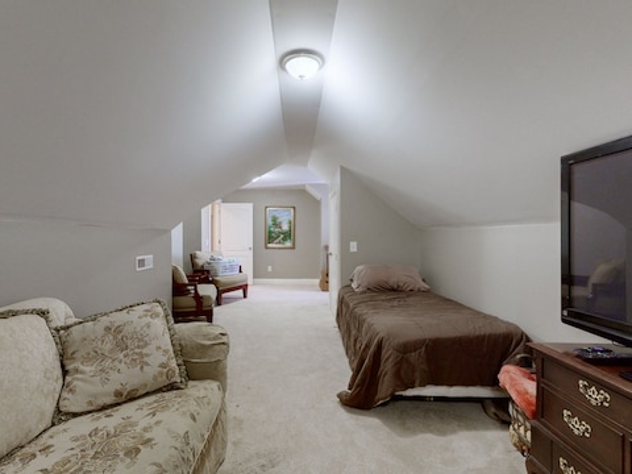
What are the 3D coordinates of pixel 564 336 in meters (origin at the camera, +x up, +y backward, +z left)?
(-0.62, -2.21, -1.53)

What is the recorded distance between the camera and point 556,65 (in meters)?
1.33

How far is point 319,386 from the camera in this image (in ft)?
8.63

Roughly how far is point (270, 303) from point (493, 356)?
12.9ft

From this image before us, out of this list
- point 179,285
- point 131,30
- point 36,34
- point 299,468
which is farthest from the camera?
point 179,285

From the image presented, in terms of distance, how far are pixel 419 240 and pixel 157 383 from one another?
370 cm

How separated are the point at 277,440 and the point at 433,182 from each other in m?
2.30

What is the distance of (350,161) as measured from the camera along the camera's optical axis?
3874 mm

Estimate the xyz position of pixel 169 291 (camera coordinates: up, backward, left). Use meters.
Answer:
(-0.66, -3.85, 1.79)

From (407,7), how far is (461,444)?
2279 millimetres

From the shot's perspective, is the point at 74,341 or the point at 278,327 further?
the point at 278,327

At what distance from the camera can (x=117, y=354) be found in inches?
53.3

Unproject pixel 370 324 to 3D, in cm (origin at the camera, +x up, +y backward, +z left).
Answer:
(-65, -251, -39)

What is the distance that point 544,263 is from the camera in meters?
2.39

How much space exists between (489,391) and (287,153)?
3496 mm

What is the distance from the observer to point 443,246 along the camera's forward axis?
3.87 meters

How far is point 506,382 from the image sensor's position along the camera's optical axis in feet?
6.50

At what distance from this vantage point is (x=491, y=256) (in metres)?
3.01

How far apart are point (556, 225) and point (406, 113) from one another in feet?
3.95

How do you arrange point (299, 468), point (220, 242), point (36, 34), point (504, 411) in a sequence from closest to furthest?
point (36, 34), point (299, 468), point (504, 411), point (220, 242)

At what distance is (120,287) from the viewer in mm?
2673

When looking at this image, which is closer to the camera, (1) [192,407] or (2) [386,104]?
(1) [192,407]
